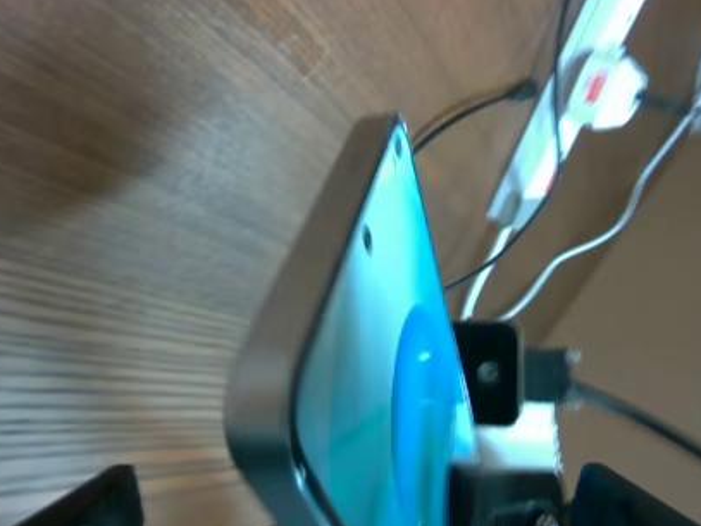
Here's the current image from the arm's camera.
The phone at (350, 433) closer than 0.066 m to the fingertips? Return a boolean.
True
